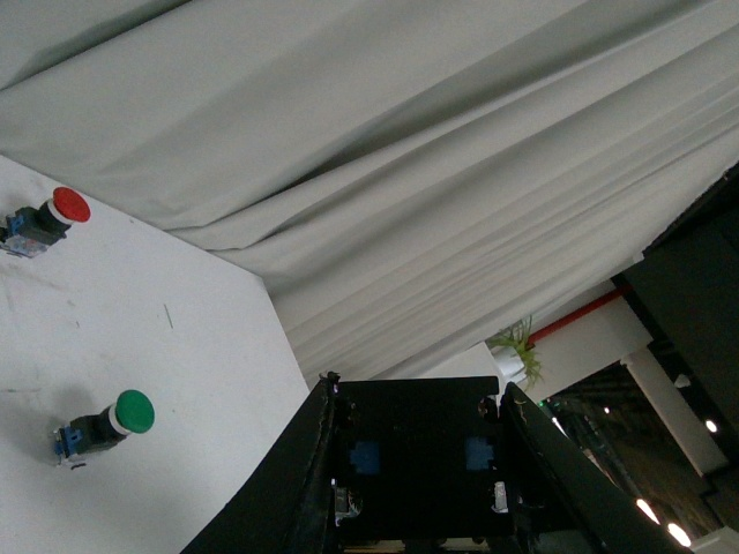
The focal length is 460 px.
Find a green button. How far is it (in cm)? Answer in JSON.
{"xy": [134, 410], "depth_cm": 37.8}
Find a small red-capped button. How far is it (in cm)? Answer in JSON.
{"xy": [71, 204], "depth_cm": 43.3}
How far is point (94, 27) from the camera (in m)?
0.394
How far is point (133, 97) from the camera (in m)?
0.465
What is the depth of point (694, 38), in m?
0.763
